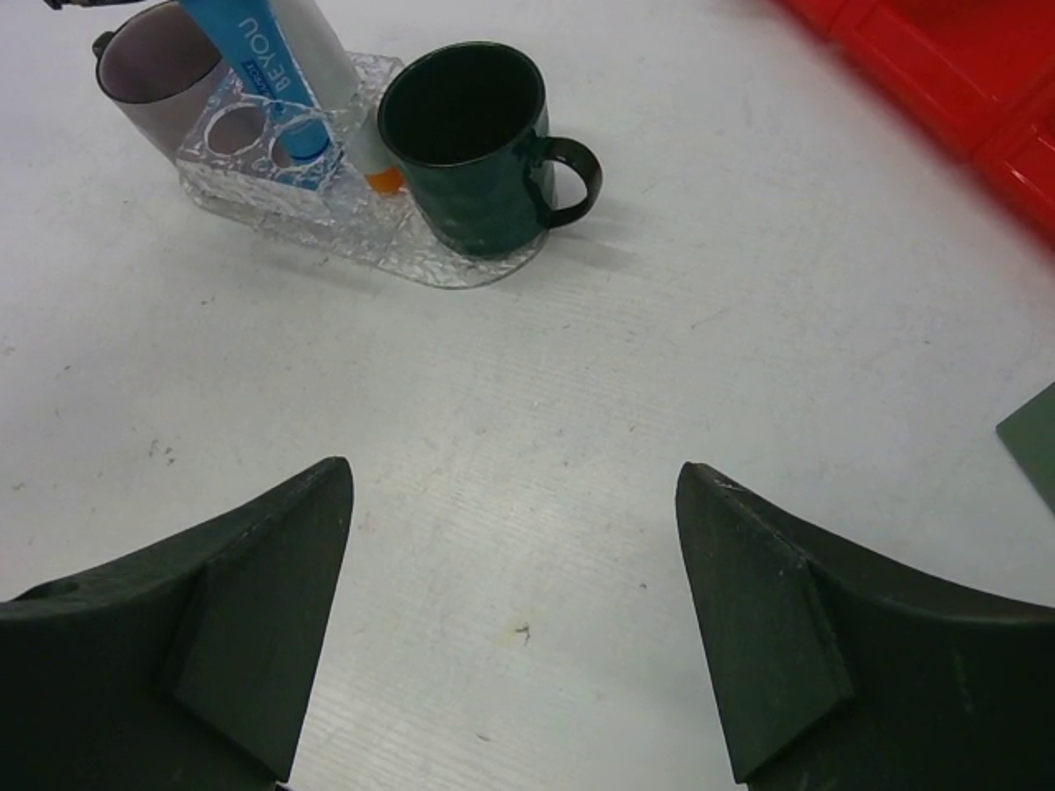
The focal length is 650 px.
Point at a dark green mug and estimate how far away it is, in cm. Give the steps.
Location: (464, 122)
Edge pixels: (437, 51), (536, 236)
Apparent size = √((536 - 437)² + (236 - 51)²) = 210 px
Physical size ≈ 11.3 cm
Depth = focal length × physical size / apparent size = 650 × 11.3 / 210 = 35.0 cm
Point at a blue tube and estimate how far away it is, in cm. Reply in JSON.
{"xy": [243, 32], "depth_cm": 33.7}
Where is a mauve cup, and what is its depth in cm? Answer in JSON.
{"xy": [159, 66], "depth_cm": 42.7}
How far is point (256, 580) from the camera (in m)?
0.096
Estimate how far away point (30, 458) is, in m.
0.395
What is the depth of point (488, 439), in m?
0.352
